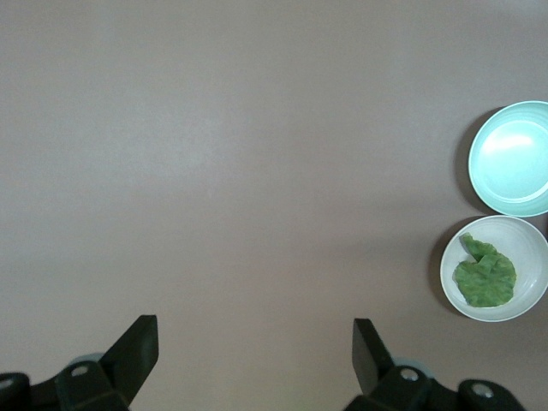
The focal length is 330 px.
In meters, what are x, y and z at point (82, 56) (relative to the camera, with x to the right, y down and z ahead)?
(-0.346, -0.273, 0.585)

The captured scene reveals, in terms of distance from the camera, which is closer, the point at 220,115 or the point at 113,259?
the point at 220,115

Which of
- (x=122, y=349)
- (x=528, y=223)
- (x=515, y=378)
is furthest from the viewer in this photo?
(x=515, y=378)

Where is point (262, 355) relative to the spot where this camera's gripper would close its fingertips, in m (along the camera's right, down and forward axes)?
(-0.018, 0.225, 0.483)

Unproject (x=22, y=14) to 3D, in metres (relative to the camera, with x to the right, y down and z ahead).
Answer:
(-0.445, -0.341, 0.579)

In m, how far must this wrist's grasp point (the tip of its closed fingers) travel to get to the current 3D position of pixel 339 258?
0.474

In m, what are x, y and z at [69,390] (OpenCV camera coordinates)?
(-0.063, 0.055, 0.099)

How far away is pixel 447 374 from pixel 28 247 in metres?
0.848

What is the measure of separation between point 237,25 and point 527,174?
0.574 m

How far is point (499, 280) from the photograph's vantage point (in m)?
0.598

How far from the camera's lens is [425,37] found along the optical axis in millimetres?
568

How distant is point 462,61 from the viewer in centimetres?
57.1

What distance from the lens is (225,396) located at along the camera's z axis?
2.166 feet

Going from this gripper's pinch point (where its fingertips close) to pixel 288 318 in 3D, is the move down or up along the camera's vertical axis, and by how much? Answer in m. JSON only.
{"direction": "down", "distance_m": 0.149}

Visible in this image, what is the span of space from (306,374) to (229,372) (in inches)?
6.00

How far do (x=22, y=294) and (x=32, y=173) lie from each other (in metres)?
0.239

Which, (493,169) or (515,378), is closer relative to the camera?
(493,169)

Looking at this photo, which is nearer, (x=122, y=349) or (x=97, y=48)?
(x=122, y=349)

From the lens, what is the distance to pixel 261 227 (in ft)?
2.021

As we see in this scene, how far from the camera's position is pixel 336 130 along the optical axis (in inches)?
23.26

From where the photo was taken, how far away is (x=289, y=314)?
636mm

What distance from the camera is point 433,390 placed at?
0.101 m

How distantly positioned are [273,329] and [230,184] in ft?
0.950

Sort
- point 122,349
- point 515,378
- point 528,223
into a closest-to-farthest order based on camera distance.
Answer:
point 122,349, point 528,223, point 515,378

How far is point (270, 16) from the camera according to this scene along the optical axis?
0.570 metres

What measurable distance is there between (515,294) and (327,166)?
42.4 cm

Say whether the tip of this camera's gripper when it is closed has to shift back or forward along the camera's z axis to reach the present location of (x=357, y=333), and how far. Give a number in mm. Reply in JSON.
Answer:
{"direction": "back", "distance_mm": 25}
